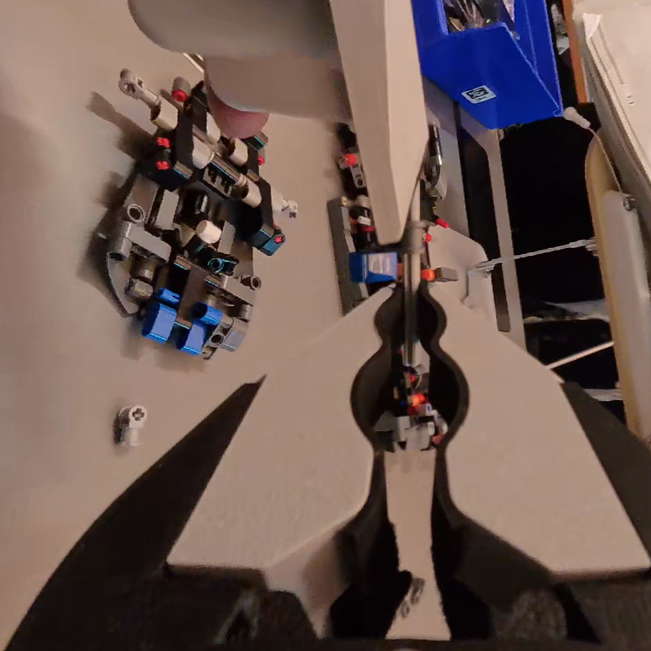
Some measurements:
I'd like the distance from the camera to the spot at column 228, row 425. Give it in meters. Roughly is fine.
0.09 m
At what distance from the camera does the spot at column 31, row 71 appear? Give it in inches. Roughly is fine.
8 in
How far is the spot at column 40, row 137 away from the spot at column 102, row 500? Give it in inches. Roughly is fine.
5 in
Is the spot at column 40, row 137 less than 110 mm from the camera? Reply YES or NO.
NO
